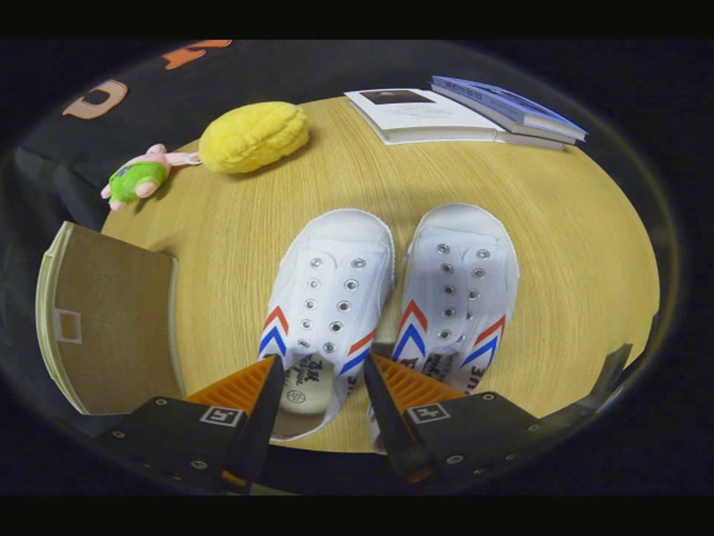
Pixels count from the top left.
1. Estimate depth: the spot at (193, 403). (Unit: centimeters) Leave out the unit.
6.3
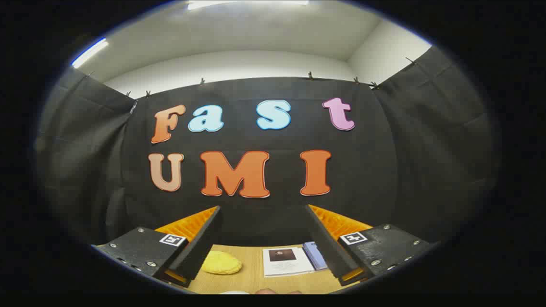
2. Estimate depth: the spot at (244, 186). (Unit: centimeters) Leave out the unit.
55.1
